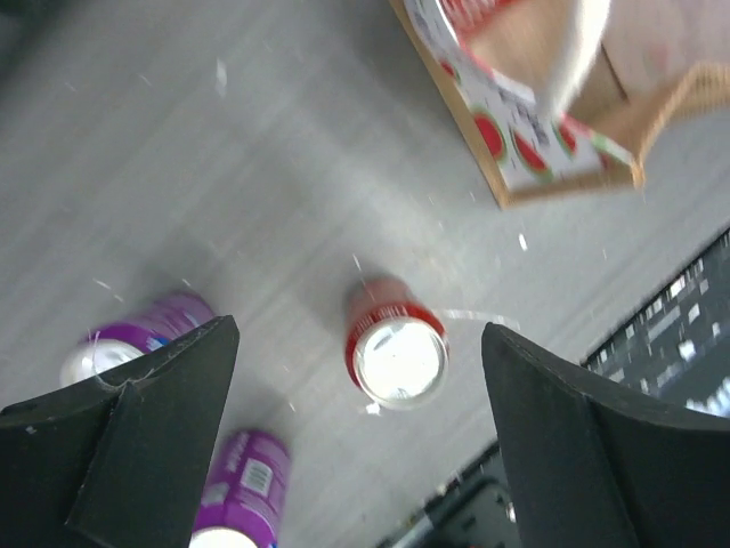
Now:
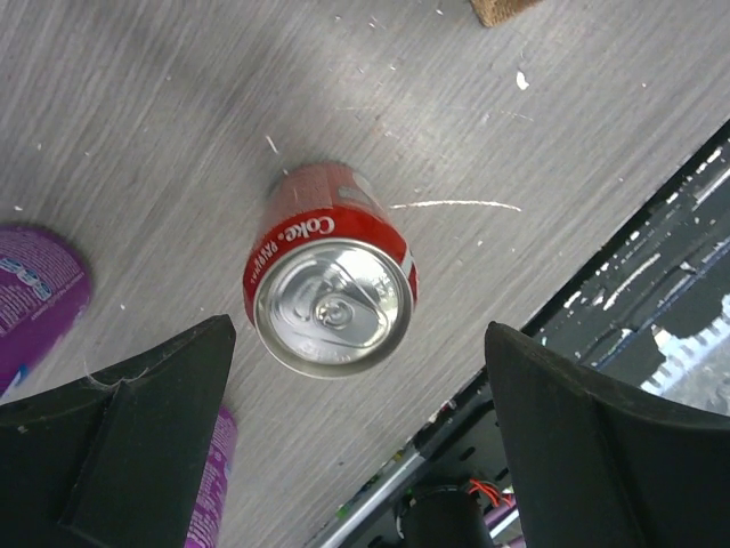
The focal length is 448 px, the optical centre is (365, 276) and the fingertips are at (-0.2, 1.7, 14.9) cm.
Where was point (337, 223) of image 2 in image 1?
[408, 311]
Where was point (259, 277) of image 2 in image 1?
[360, 337]
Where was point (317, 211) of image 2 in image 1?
[396, 301]
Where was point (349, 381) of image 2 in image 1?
[381, 443]
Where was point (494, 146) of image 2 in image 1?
[503, 282]
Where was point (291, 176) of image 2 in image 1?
[368, 284]
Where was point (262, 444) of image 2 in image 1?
[305, 488]
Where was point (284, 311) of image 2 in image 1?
[371, 359]
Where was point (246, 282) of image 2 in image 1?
[351, 340]
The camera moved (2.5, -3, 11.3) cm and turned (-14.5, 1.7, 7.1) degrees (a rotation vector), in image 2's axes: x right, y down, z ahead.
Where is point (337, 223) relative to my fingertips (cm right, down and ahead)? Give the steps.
Match in image 1: (408, 311)
Lens distortion: small
Corrected for the turn = (408, 311) rotated by (14.5, -1.7, -7.1) degrees = (392, 192)
Disparity in x = 392 − 337 = 55 px
Pixels from centre = 392 − 365 = 27 px
Depth = (focal length × move right − pixels from centre × move ahead) / disparity = (448 × 2.5 − 27 × 11.3) / 55 = (1120 − 305.1) / 55 = 814.9 / 55 = 14.8 cm
Right of the camera = (x − centre x) × depth / focal length = (337 − 365) × 14.8 / 448 = -0.9 cm
Down from the camera = (y − centre y) × depth / focal length = (223 − 276) × 14.8 / 448 = -1.8 cm
Offset = (right, down, depth) − fingertips = (-0.9, -1.8, 14.8) − (-0.2, 1.7, 14.9) = (-0.7, -3.5, -0.1) cm
Between the fingers? no
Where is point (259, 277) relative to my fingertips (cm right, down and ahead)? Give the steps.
Match in image 1: (360, 337)
Lens distortion: small
Corrected for the turn = (360, 337) rotated by (14.5, -1.7, -7.1) degrees = (347, 224)
Disparity in x = 347 − 259 = 88 px
Pixels from centre = 347 − 365 = -18 px
Depth = (focal length × move right − pixels from centre × move ahead) / disparity = (448 × 2.5 − (-18) × 11.3) / 88 = (1120 − (-203.4)) / 88 = 1323.4 / 88 = 15.0 cm
Right of the camera = (x − centre x) × depth / focal length = (259 − 365) × 15.0 / 448 = -3.5 cm
Down from the camera = (y − centre y) × depth / focal length = (277 − 276) × 15.0 / 448 = 0.0 cm
Offset = (right, down, depth) − fingertips = (-3.5, 0.0, 15.0) − (-0.2, 1.7, 14.9) = (-3.3, -1.7, 0.1) cm
Between the fingers? maybe
